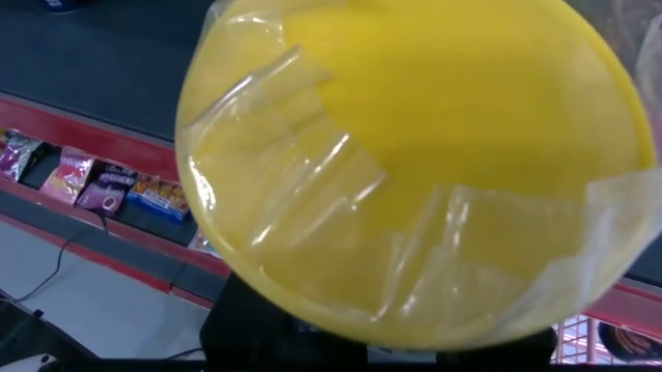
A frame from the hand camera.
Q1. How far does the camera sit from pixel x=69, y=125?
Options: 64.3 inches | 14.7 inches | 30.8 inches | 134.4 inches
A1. 14.7 inches

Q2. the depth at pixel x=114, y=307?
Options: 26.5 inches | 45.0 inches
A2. 45.0 inches

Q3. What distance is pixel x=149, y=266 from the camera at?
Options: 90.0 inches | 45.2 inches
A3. 45.2 inches

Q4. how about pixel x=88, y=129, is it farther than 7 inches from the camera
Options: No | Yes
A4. Yes

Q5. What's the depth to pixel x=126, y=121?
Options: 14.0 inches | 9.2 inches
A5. 14.0 inches

